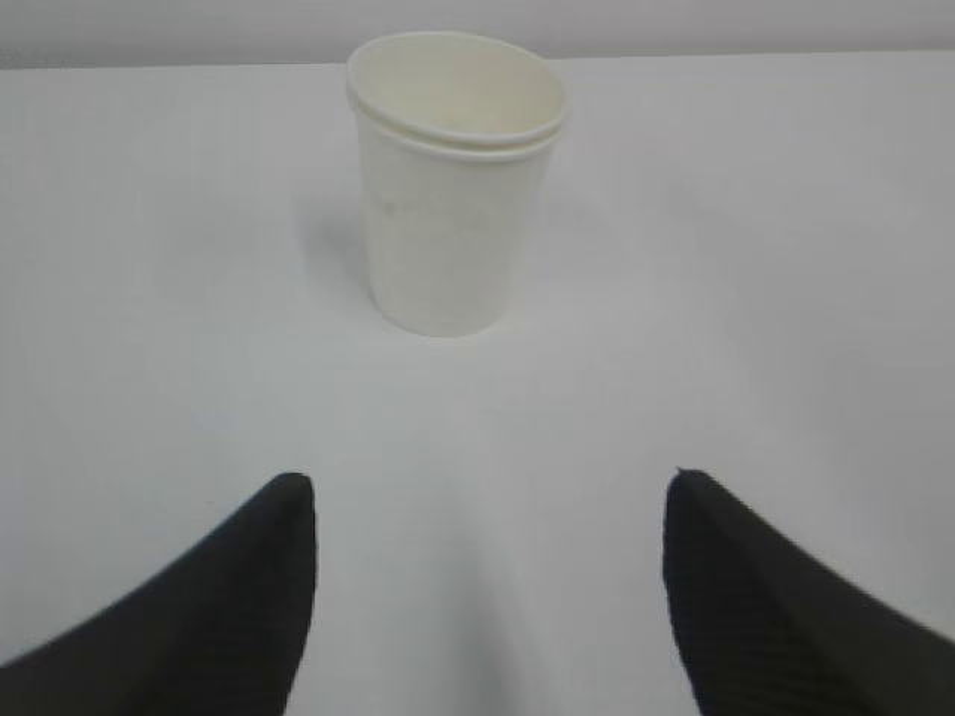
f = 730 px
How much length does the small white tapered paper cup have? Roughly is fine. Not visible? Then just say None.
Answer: 104 mm
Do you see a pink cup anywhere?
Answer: no
